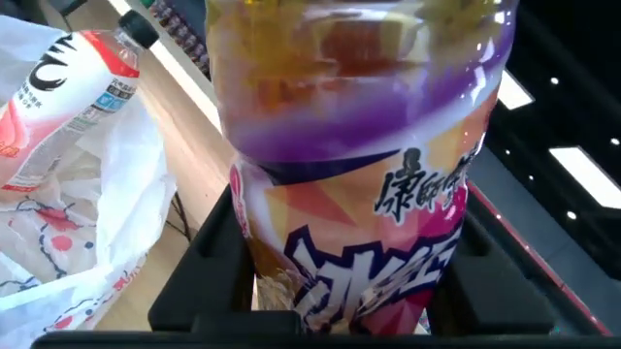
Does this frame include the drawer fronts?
nope

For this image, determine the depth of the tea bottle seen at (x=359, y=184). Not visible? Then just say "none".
around 6.3 centimetres

